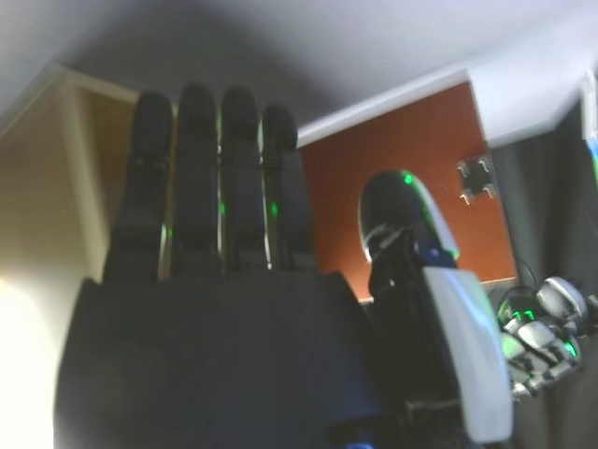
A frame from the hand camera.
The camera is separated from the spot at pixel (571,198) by 0.66 m.
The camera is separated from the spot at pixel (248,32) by 0.22 m.
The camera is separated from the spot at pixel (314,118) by 0.40 m.
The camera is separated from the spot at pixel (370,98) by 0.37 m.
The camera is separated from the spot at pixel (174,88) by 0.27 m.
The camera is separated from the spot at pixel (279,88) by 0.31 m.
